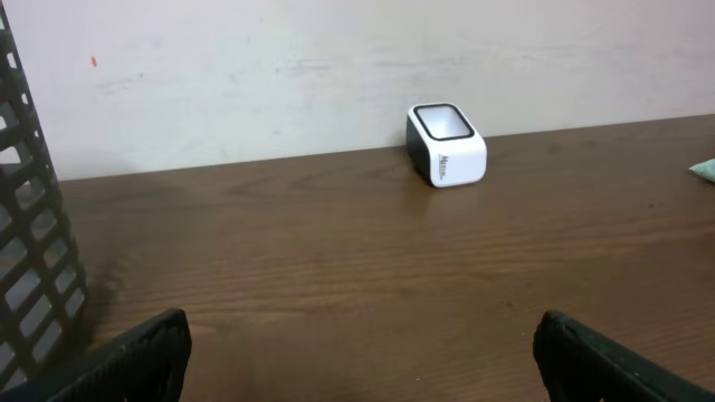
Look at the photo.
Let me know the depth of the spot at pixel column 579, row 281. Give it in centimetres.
Looks like 35.7 centimetres.
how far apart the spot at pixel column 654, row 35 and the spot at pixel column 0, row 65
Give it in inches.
Approximately 36.5 inches.
